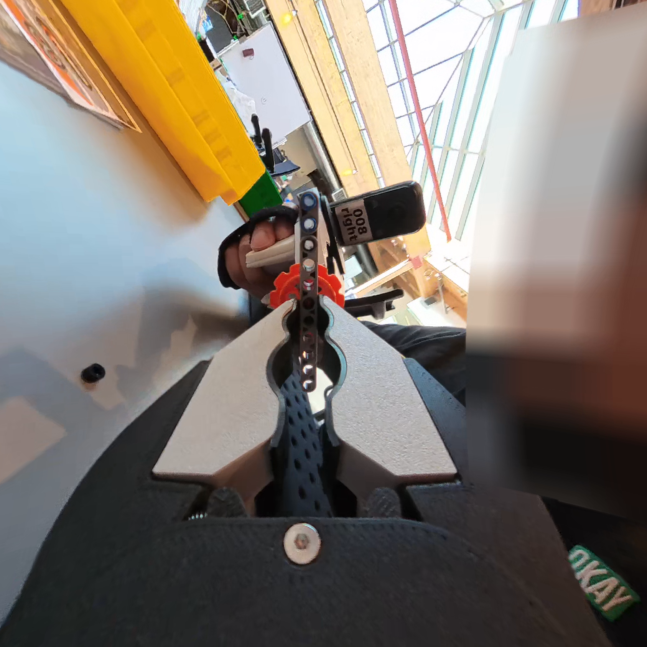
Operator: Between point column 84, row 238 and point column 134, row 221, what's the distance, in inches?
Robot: 2.8 in or so.
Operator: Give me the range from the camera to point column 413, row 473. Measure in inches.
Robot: It's 2.5 in away.
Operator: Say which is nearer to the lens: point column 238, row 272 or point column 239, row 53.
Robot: The nearer one is point column 238, row 272.
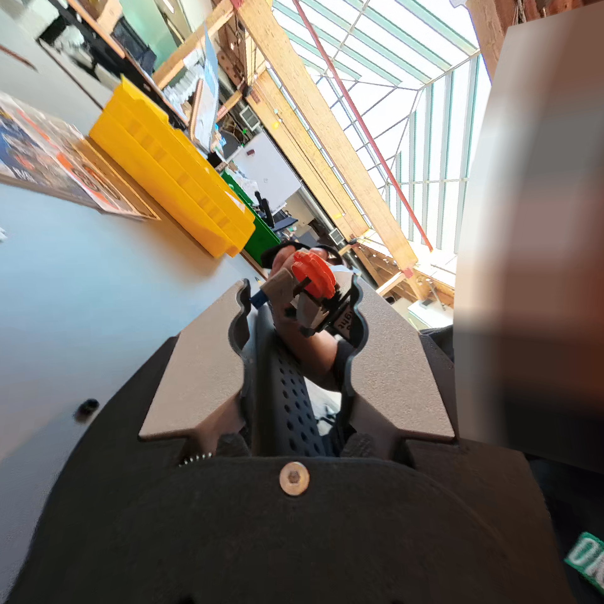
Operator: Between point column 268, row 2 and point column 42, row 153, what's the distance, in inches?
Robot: 292.6 in or so.
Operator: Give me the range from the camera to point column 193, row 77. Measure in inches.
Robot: It's 182.2 in away.
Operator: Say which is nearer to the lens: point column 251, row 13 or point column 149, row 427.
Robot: The nearer one is point column 149, row 427.
